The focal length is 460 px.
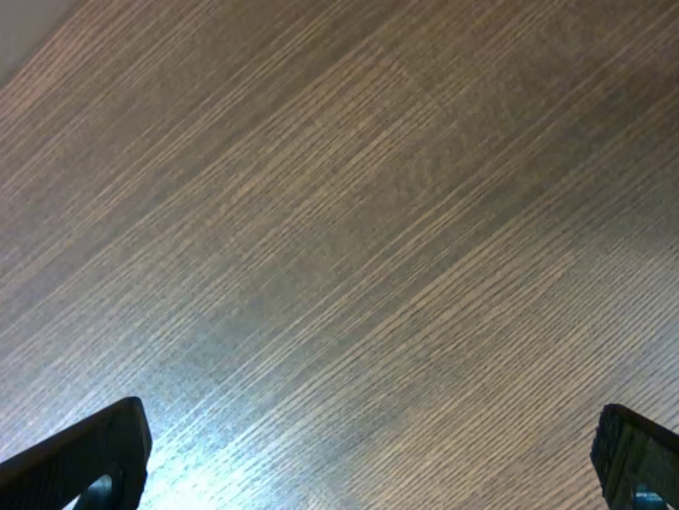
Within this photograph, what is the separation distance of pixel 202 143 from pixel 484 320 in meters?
0.17

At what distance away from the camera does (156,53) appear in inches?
10.36

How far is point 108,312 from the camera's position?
0.26 metres

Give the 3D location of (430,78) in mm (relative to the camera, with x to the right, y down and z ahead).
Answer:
(47, -90, 230)

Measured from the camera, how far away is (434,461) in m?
0.22

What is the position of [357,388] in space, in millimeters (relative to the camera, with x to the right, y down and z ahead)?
(9, 67, 230)

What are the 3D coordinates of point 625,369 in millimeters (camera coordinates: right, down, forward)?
(134, 53, 203)

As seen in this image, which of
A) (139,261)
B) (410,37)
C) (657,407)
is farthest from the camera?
(139,261)

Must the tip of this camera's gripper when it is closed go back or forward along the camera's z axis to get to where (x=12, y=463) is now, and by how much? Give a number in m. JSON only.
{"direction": "back", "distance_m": 0.025}

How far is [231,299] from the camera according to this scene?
0.808 ft

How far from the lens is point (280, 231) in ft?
0.80

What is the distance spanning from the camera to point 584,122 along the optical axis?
21.2cm

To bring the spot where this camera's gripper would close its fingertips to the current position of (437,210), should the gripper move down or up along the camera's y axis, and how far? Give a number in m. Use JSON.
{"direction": "up", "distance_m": 0.057}

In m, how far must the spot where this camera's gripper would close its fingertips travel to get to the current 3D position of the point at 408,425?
0.14

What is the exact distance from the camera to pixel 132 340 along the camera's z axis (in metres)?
0.26

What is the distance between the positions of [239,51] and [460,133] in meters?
0.13

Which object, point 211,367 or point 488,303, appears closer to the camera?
point 488,303

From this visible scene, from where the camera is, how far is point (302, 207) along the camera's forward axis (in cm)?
24.0

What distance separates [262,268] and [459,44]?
6.00 inches

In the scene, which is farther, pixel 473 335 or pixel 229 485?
pixel 229 485

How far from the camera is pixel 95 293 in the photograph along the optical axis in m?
0.26

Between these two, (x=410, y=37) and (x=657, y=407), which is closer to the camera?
(x=657, y=407)

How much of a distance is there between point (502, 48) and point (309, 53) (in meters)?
0.10

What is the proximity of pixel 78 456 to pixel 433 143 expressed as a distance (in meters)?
0.20

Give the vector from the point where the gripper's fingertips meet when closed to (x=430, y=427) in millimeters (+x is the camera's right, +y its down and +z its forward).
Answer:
(37, 49, 126)

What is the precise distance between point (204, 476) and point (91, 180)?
0.17 m

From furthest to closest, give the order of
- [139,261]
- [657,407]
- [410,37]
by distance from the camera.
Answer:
[139,261], [410,37], [657,407]
